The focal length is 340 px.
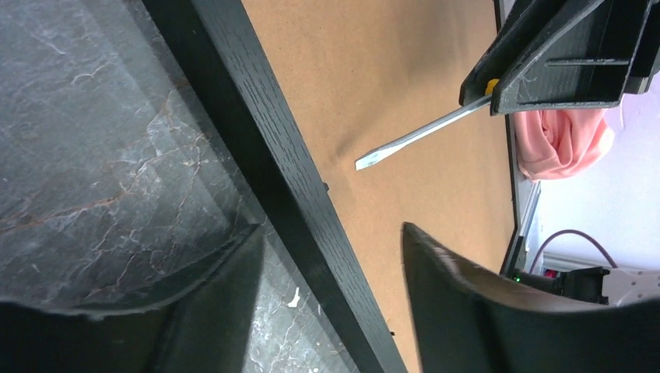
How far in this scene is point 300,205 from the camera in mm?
142

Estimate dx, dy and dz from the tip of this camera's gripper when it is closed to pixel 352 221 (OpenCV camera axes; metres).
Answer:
(0.012, 0.000, 0.033)

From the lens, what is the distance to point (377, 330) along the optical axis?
0.199 metres

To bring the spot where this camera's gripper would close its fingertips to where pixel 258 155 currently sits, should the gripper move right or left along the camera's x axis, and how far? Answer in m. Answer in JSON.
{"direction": "left", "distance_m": 0.028}

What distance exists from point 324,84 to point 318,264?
0.281ft

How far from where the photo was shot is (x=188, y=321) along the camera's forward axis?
72 millimetres

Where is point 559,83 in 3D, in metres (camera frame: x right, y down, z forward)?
(0.123, -0.057, 0.182)

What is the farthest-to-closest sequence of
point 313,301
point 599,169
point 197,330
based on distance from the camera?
point 599,169, point 313,301, point 197,330

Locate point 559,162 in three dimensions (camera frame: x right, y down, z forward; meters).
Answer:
(0.337, -0.037, 0.500)

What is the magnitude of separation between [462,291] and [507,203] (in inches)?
18.98

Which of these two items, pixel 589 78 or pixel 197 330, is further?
pixel 589 78

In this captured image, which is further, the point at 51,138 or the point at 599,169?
the point at 599,169

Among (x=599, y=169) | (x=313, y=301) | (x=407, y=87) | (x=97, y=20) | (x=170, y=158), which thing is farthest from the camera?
(x=599, y=169)

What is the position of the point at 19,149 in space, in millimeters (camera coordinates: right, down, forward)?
(-85, -10, 90)

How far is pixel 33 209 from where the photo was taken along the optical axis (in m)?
0.093

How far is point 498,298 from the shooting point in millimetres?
68

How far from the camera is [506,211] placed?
49.5 cm

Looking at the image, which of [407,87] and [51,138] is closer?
[51,138]

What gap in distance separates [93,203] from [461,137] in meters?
0.293

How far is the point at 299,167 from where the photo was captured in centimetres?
14.1

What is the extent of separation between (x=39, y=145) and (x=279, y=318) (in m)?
0.122

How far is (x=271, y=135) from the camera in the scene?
12.8 centimetres

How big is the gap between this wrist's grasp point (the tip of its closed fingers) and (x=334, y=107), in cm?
5.9

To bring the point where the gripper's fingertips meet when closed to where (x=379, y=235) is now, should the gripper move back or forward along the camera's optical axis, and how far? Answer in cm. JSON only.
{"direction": "forward", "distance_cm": 5.8}

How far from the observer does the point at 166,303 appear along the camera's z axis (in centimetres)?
6.6

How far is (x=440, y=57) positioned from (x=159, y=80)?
21.8 cm

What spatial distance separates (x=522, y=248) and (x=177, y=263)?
0.627 m
